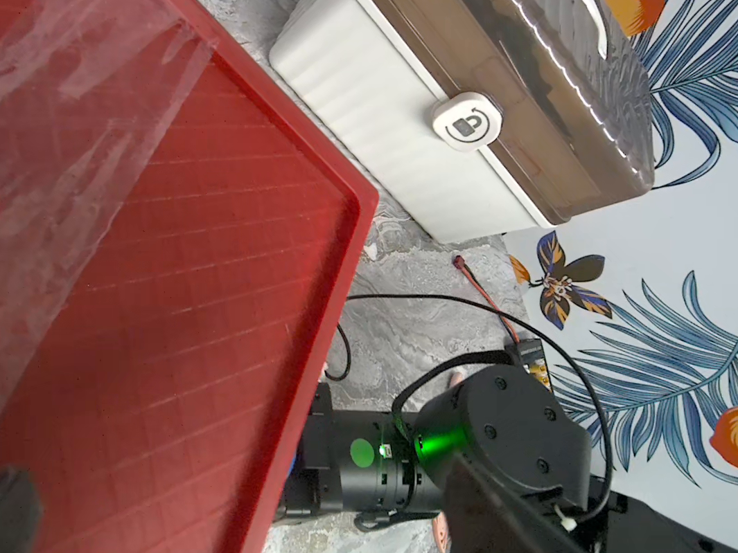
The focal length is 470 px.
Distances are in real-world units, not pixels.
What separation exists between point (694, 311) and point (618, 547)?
53.9cm

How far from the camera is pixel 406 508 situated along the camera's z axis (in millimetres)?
315

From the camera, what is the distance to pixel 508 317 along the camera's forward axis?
0.68 meters

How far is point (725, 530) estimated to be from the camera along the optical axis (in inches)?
30.02

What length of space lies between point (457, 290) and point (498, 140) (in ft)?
0.67

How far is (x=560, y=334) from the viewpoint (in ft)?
2.69

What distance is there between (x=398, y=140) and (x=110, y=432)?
1.388 feet

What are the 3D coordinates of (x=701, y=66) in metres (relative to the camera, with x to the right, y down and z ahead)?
(0.377, -0.238, 0.660)

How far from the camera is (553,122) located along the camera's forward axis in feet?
1.46

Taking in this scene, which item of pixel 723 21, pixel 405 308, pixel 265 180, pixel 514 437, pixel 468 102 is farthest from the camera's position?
pixel 723 21

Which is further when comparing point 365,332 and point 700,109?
point 700,109

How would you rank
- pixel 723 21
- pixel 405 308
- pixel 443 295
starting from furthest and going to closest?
1. pixel 723 21
2. pixel 443 295
3. pixel 405 308

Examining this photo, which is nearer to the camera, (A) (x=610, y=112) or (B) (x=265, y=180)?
(B) (x=265, y=180)

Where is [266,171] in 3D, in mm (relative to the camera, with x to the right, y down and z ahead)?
(-38, -36, 165)

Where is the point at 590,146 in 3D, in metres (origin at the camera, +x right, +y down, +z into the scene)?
(0.180, -0.107, 0.457)

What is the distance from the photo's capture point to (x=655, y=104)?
693 mm

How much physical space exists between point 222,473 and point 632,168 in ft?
1.49

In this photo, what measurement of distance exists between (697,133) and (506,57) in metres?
0.39

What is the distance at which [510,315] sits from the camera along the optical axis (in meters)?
0.69

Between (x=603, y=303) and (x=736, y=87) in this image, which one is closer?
(x=736, y=87)

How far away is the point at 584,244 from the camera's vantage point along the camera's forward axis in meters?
0.78

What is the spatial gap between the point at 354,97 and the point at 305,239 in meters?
0.32

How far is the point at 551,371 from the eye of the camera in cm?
80.0
